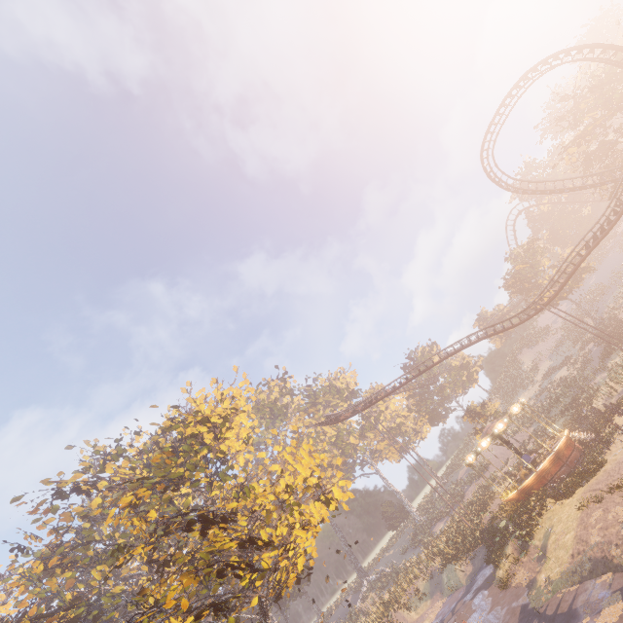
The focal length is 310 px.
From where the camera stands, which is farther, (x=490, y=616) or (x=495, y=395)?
(x=495, y=395)

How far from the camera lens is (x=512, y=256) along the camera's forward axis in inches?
1939

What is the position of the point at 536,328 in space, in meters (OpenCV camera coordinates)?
(52.81, 3.99, 73.00)

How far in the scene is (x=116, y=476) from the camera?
28406mm

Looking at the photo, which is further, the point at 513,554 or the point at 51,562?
the point at 51,562

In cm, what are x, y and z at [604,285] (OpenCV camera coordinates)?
(4983, -439, 5306)

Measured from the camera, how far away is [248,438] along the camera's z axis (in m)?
21.9

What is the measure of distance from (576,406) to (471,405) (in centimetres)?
1146

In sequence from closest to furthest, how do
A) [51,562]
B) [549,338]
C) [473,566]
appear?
1. [473,566]
2. [51,562]
3. [549,338]

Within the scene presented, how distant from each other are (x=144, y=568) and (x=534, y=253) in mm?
58684

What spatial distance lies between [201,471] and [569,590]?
58.3ft

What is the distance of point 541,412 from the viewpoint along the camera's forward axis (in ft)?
138

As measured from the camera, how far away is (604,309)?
48.4 meters

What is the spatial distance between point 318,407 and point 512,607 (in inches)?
1906

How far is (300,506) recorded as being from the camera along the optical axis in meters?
15.0

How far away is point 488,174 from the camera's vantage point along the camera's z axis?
3638cm

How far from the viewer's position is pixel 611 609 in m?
9.86

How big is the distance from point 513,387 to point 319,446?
40.2 m

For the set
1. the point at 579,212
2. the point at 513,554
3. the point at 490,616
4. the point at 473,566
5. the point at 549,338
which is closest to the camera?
the point at 490,616

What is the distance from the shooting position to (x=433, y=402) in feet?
206

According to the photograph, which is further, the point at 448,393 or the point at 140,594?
the point at 448,393

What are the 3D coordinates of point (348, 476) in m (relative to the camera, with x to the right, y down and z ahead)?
(6.95, 31.42, 59.31)

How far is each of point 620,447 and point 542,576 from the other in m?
8.81
